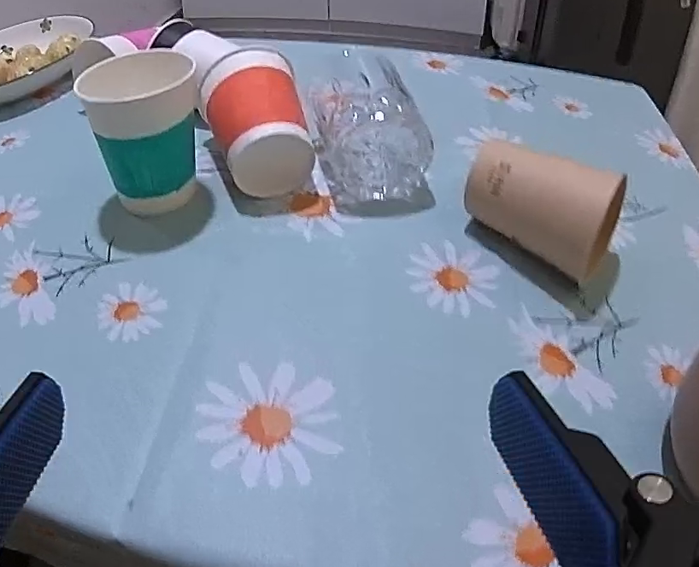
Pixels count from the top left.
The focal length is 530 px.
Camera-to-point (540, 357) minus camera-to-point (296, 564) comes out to 76 millimetres.
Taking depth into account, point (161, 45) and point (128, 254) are 189 millimetres apart.
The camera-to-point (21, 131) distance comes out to 397 millimetres.
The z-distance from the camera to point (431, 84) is 470 millimetres.
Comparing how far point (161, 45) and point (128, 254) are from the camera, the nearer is point (128, 254).
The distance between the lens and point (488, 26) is 1514 millimetres.
